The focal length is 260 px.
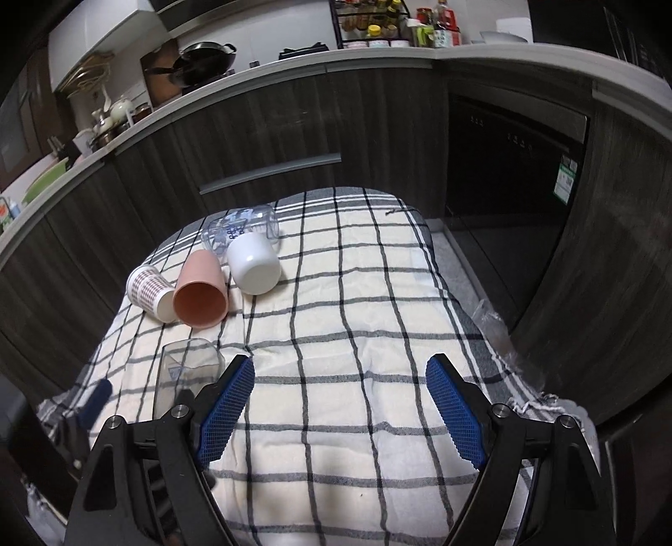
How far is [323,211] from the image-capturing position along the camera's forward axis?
1.504 ft

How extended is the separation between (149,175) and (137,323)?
84.5 cm

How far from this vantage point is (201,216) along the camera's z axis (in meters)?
0.98

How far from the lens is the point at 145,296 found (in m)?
0.30

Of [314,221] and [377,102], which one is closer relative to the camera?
[314,221]

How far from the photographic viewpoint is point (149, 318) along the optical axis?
0.34m

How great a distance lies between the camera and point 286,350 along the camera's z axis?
0.27 metres

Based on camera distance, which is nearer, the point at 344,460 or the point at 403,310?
the point at 344,460

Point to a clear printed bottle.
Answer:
(242,227)

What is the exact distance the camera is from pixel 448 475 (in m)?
0.15

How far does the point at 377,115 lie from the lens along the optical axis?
0.73 m

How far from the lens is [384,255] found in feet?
1.15

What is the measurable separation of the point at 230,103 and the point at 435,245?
3.183 ft

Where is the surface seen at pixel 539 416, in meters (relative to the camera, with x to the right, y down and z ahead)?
(0.159, 0.101, 0.140)

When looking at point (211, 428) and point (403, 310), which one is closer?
point (211, 428)

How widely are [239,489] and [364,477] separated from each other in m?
0.11

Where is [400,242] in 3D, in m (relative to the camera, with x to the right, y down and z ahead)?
(0.088, -0.067, 0.365)

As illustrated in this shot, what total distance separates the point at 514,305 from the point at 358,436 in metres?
0.60
